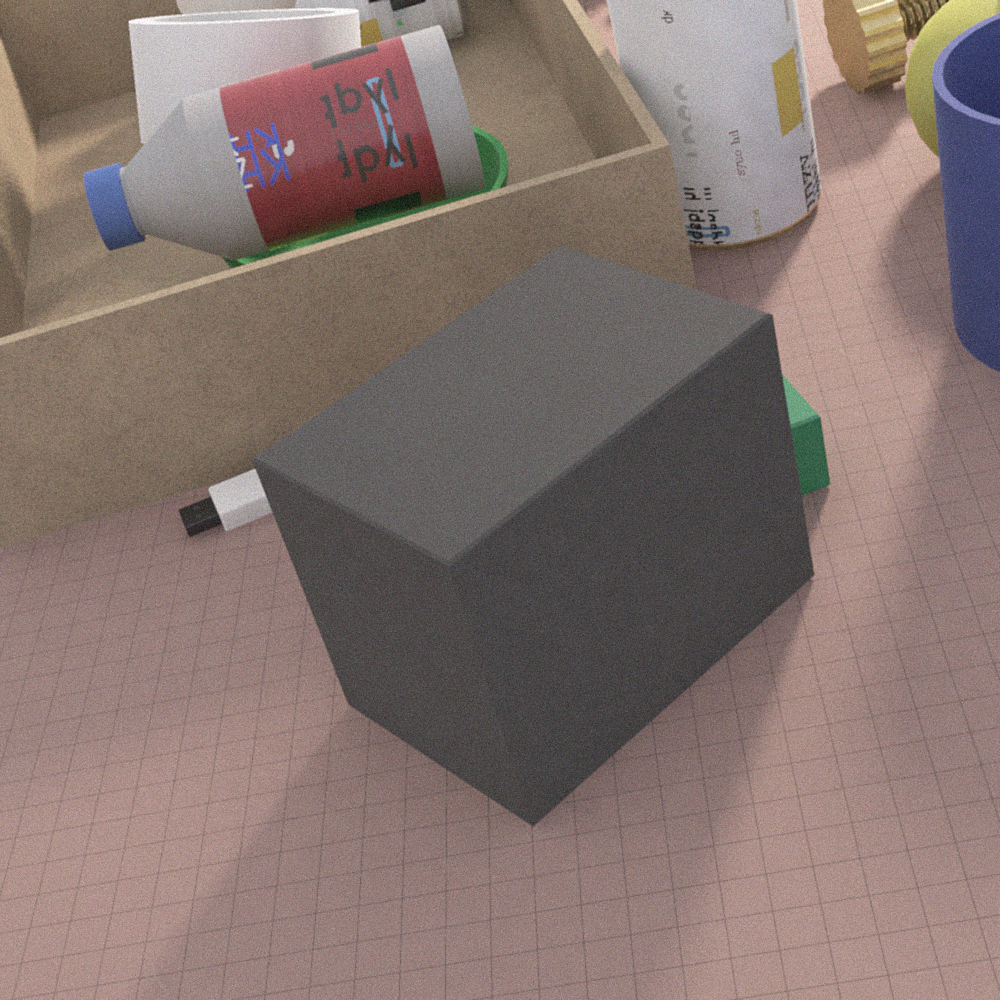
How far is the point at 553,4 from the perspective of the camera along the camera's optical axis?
71.9 centimetres

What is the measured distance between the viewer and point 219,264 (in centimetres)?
73.6

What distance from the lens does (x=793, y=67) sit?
0.623 meters

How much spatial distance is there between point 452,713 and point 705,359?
111mm

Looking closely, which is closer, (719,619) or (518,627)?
(518,627)

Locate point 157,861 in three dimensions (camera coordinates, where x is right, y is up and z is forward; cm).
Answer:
(-9.3, -9.8, 47.4)

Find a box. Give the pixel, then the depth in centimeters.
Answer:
(547, 521), 41.6 centimeters

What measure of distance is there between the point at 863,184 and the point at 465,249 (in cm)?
18.1

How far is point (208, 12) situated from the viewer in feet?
2.573

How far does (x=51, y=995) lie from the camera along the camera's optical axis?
1.461 ft

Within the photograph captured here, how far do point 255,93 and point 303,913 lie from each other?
312 millimetres

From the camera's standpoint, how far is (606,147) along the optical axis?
2.259 ft

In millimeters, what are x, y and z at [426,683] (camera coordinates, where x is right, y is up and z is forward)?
(-19, -47, 450)

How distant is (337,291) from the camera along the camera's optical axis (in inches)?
22.76

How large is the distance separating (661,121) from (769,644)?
0.227 m

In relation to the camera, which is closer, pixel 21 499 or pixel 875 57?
pixel 21 499

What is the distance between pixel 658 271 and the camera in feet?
1.955
